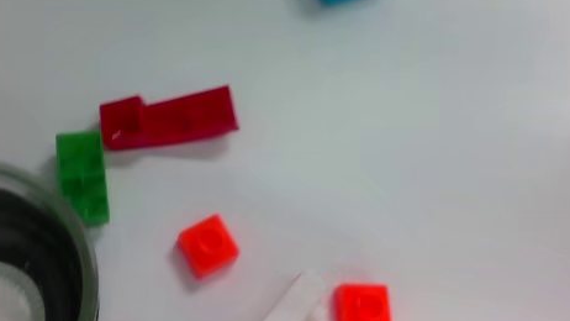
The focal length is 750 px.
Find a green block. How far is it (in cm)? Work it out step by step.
Position in the image: (82, 177)
Opposite edges: (77, 132), (86, 224)
Span in the image = sqrt((86 - 77)^2 + (224 - 132)^2) = 92 px
Real span ≈ 3.2 cm
Depth = focal length * real span / span in the image = 750 * 3.2 / 92 = 26.1 cm
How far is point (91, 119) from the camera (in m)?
0.277
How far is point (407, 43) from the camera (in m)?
0.305
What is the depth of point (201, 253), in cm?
24.9
